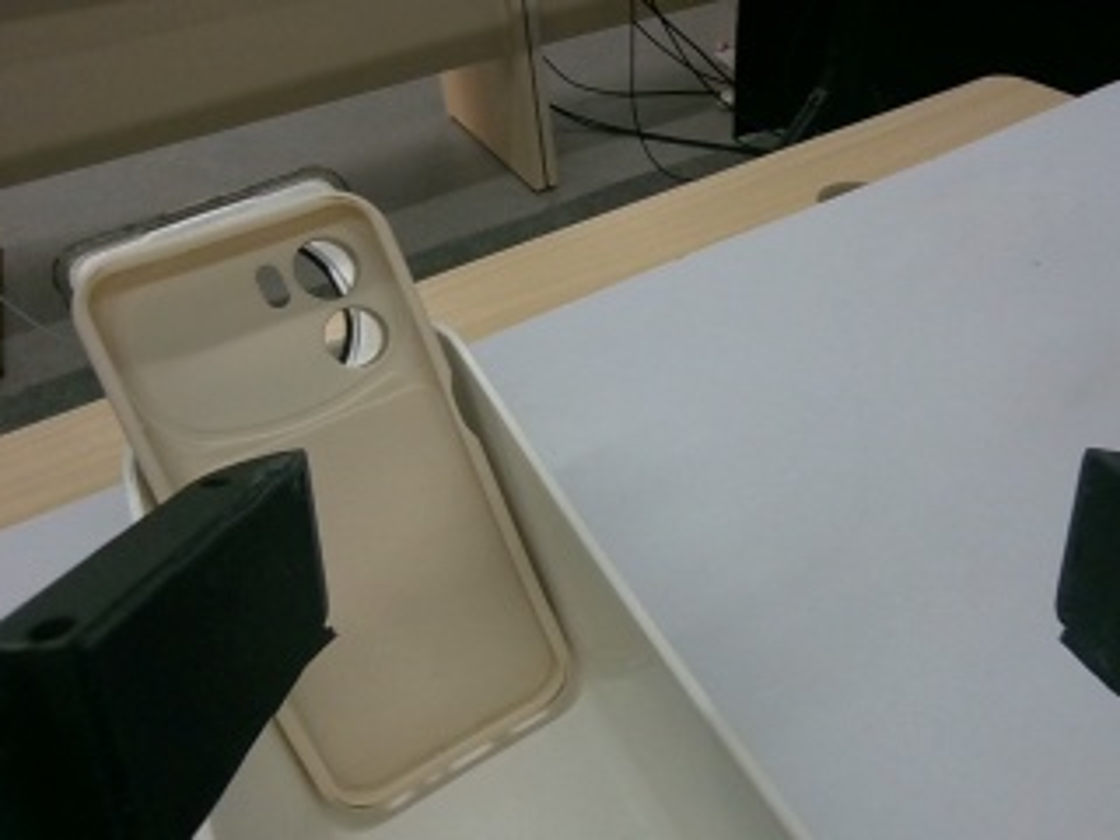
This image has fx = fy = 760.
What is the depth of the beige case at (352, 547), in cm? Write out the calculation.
Physical span ≈ 17.9 cm
Endpoints: (205, 215), (454, 775)
Span in pixels = √((454 − 205)² + (775 − 215)²) = 613 px
Depth = focal length × physical span ÷ span in pixels = 760 × 17.9 ÷ 613 = 22.2 cm
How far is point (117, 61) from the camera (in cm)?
126.5
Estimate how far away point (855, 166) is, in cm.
53.5
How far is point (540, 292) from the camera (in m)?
0.45
